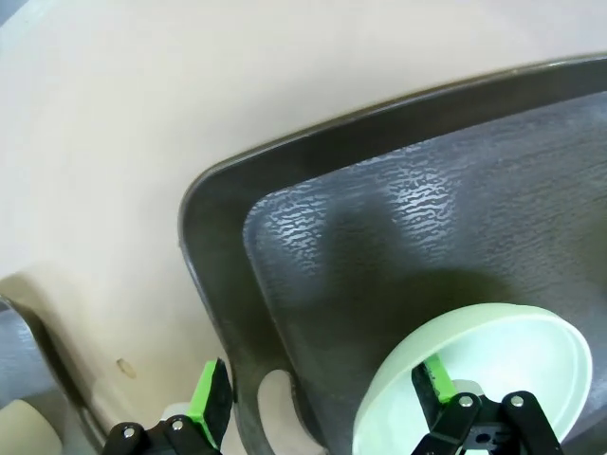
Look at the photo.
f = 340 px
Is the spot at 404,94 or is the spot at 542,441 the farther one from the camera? The spot at 404,94.
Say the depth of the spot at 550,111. About 5.4 in.
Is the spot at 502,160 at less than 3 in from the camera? No.
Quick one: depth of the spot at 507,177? About 5.7 in.
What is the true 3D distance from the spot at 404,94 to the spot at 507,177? About 2.6 in.
